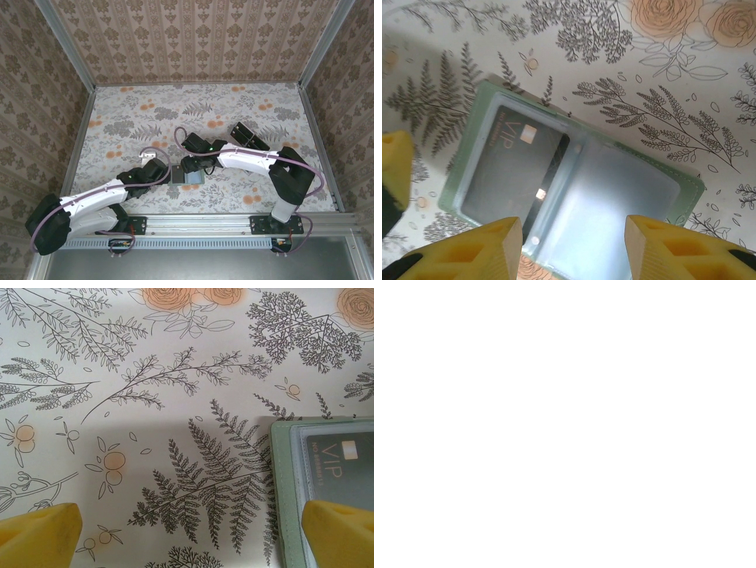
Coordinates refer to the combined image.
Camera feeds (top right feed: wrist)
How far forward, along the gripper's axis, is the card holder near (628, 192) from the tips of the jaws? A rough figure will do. around 4 cm
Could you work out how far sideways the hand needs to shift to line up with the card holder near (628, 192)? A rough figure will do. right by 3 cm
